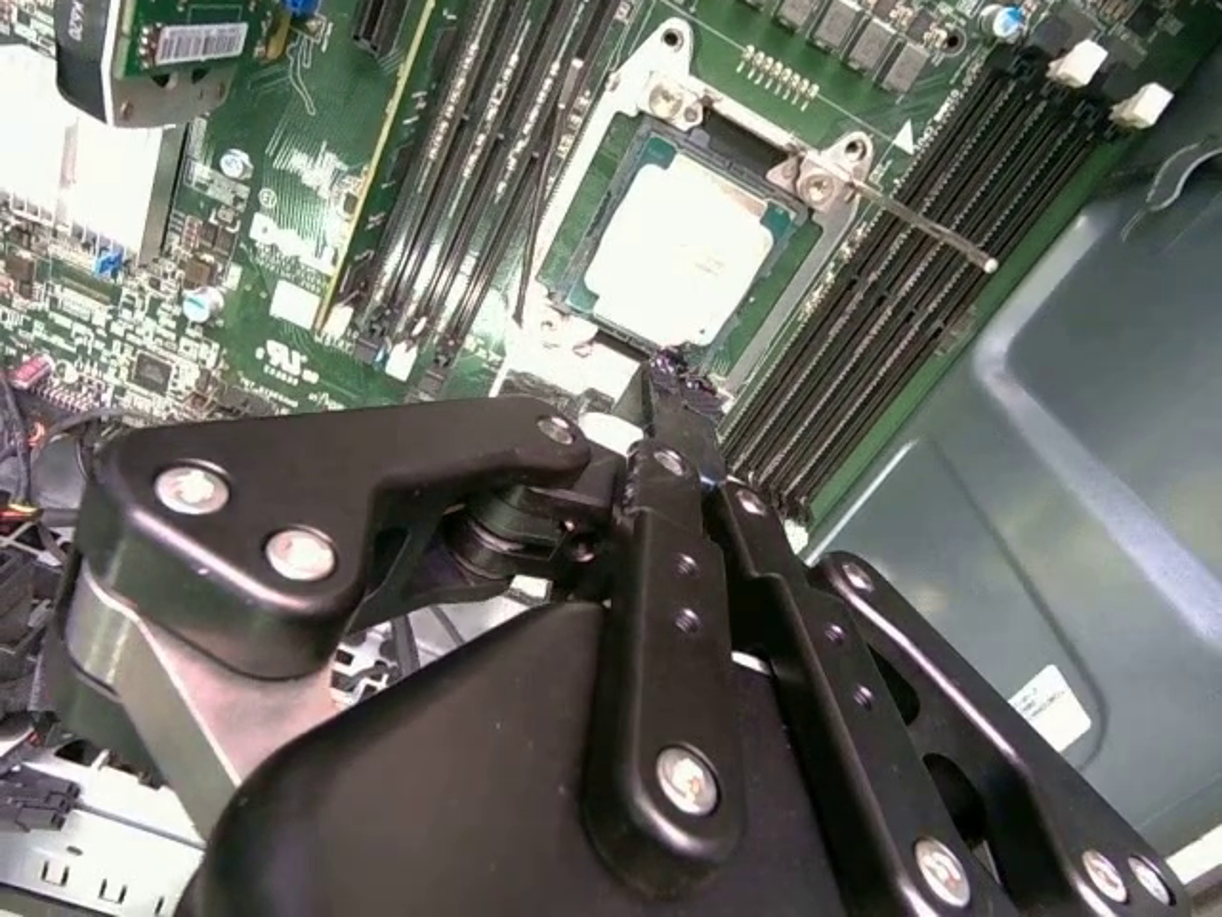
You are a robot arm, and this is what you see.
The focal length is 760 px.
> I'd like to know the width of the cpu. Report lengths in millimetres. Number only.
43
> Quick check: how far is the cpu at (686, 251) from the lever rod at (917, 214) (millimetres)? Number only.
63
